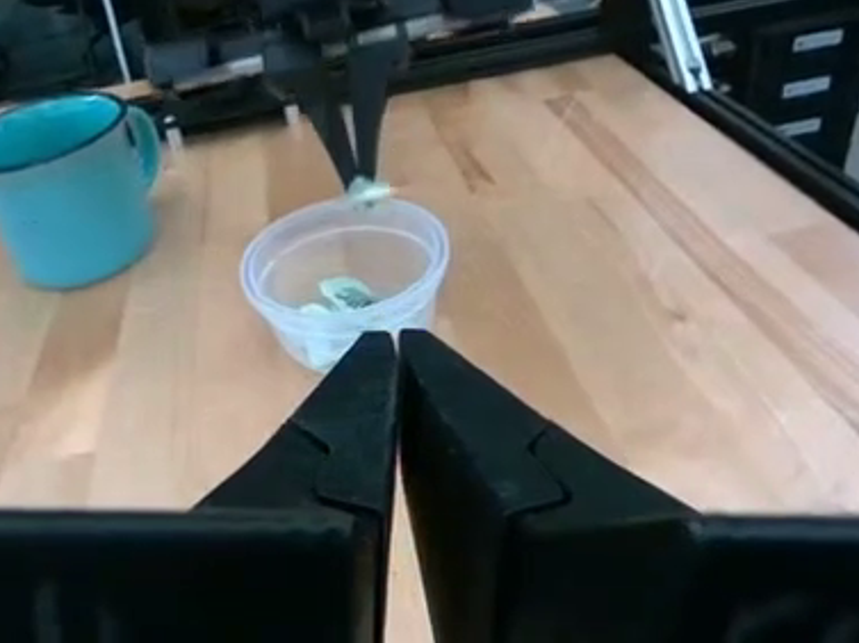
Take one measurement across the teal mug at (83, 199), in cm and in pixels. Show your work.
Actual size ≈ 12.7 cm
Edge pixels: (37, 106), (118, 269)
Size in the image = √((118 − 37)² + (269 − 106)²) = 182 px
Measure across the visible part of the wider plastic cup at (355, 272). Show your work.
Actual size ≈ 10.1 cm
Edge pixels: (261, 312), (446, 234)
Size in the image = √((446 − 261)² + (312 − 234)²) = 201 px
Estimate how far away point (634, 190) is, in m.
0.48
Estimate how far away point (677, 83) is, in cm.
58.9
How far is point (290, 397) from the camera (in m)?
0.37
